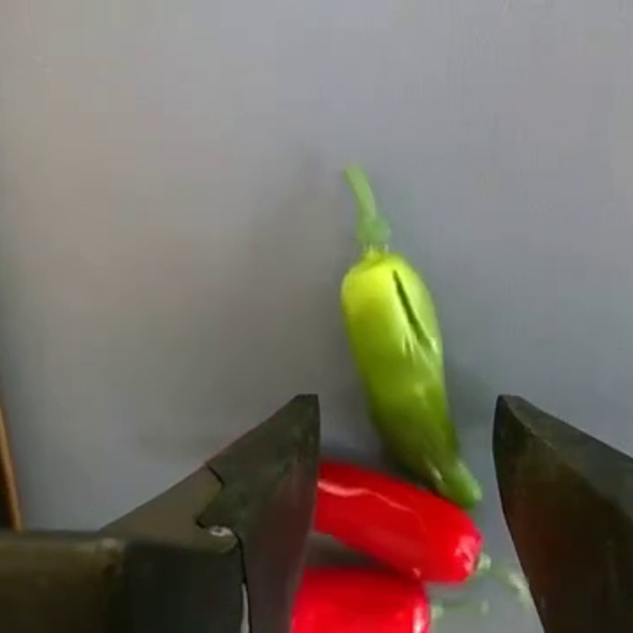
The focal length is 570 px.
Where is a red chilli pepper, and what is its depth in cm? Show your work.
Position in the image: (389, 519)
Opposite edges: (379, 557), (413, 488)
Size in the image = sqrt((413 - 379)**2 + (557 - 488)**2) = 77 px
True size ~ 1.4 cm
Distance = focal length * true size / size in the image = 570 * 1.4 / 77 = 10.4 cm
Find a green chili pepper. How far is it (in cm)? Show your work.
Position in the image: (385, 296)
Opposite edges: (351, 168), (434, 490)
Size in the image = sqrt((434 - 351)**2 + (490 - 168)**2) = 333 px
True size ~ 6.2 cm
Distance = focal length * true size / size in the image = 570 * 6.2 / 333 = 10.6 cm
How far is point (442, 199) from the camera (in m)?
0.103
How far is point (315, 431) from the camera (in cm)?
9.8
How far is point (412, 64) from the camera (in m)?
0.098
